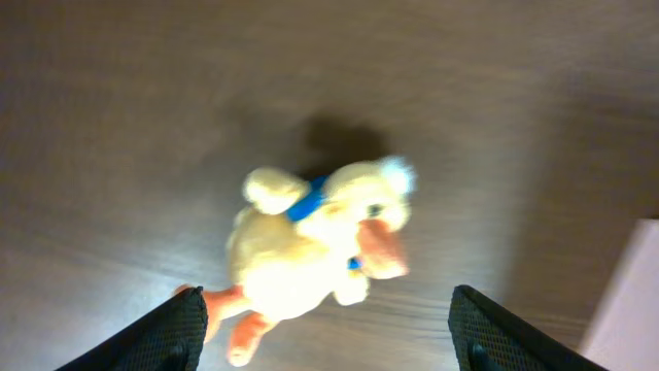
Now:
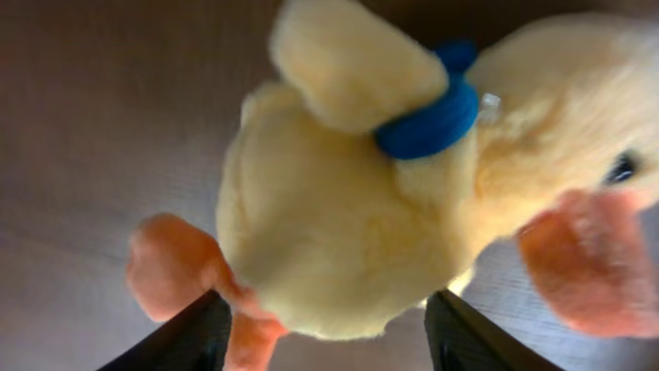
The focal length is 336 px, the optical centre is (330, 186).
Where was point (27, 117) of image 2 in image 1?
[119, 176]
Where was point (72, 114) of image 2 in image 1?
[150, 175]
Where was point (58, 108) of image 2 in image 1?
[141, 171]
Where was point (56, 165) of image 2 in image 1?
[132, 205]
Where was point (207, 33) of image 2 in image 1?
[238, 133]
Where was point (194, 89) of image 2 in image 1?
[227, 161]
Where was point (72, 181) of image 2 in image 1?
[141, 216]
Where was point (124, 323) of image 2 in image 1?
hidden
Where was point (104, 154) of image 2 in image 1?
[167, 198]
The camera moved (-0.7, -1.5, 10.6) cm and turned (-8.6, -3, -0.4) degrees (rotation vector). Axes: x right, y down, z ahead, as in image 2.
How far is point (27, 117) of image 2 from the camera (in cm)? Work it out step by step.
In image 1: (119, 176)
Lens distortion: small
Corrected for the turn = (119, 176) rotated by (8.6, 3, 0.4) degrees = (140, 125)
Shift in x = 140 − 27 = 113 px
Pixels from centre = 140 − 330 = -190 px
Depth = (focal length × move right − pixels from centre × move ahead) / shift = (336 × (-0.7) − (-190) × 10.6) / 113 = (-235.2 − (-2014)) / 113 = 1778.8 / 113 = 15.7 cm
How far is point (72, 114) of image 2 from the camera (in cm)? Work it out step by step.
In image 1: (150, 175)
Lens distortion: small
Corrected for the turn = (150, 175) rotated by (8.6, 3, 0.4) degrees = (170, 124)
Shift in x = 170 − 72 = 98 px
Pixels from centre = 170 − 330 = -160 px
Depth = (focal length × move right − pixels from centre × move ahead) / shift = (336 × (-0.7) − (-160) × 10.6) / 98 = (-235.2 − (-1696)) / 98 = 1460.8 / 98 = 14.9 cm
